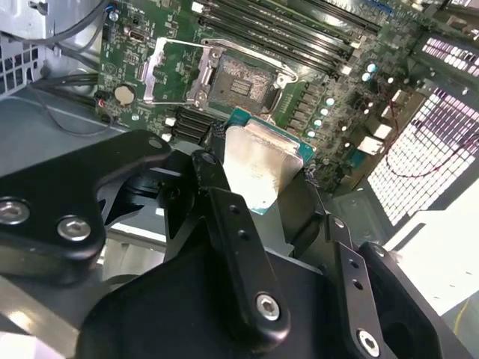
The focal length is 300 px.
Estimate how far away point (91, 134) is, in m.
0.304
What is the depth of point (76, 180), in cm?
7.2
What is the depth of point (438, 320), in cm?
8.7
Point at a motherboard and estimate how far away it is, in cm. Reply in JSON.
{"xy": [316, 67], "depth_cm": 29.4}
